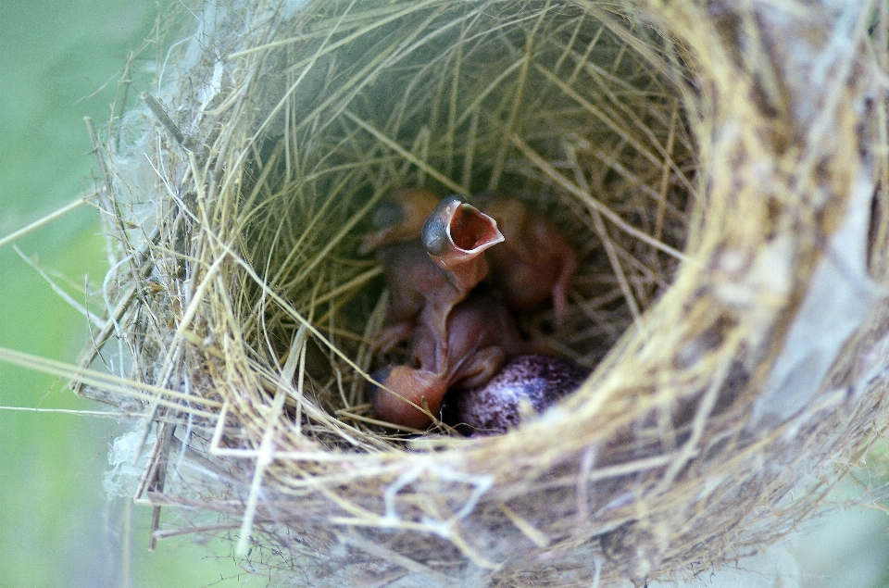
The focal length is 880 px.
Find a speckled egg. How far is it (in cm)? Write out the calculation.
Pixel: (514, 394)
Opposite edges: (451, 419), (579, 366)
Size in the image = sqrt((579 - 451)**2 + (419 - 366)**2) = 139 px
Physical size ~ 1.9 cm
Depth = focal length * physical size / size in the image = 880 * 1.9 / 139 = 12.0 cm
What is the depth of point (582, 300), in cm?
13.8
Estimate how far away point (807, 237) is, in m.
0.081
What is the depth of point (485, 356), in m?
0.126
